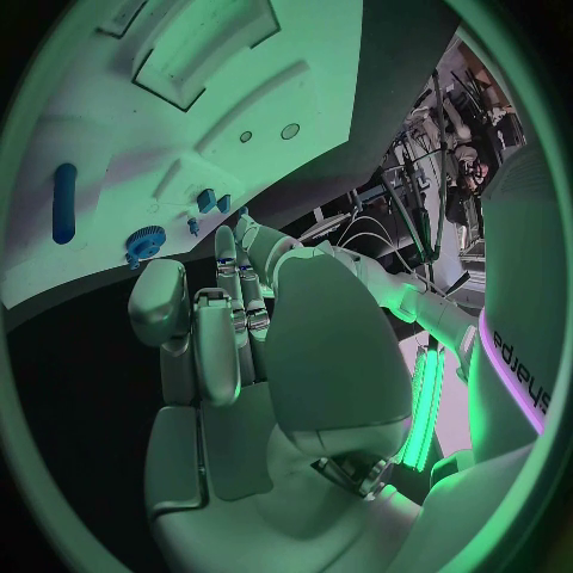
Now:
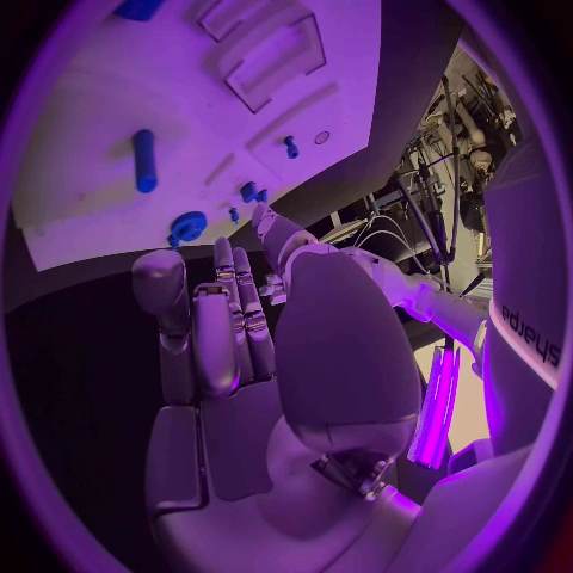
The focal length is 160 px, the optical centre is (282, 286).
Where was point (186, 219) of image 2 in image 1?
[141, 235]
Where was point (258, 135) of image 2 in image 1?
[206, 135]
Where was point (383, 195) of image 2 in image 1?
[367, 189]
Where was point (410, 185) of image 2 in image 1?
[393, 180]
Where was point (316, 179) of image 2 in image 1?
[290, 178]
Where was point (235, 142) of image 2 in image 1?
[178, 147]
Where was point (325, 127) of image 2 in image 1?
[293, 118]
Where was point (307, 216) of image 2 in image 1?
[283, 216]
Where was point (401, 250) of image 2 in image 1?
[384, 246]
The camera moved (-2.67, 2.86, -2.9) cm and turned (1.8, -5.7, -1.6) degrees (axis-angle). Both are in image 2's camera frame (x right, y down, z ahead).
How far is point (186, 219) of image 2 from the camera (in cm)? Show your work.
In image 1: (141, 235)
Lens distortion: too large to triangulate
Estimated depth: about 21.3 cm
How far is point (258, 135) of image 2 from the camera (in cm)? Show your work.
In image 1: (206, 135)
Lens distortion: too large to triangulate
Estimated depth: about 14.7 cm
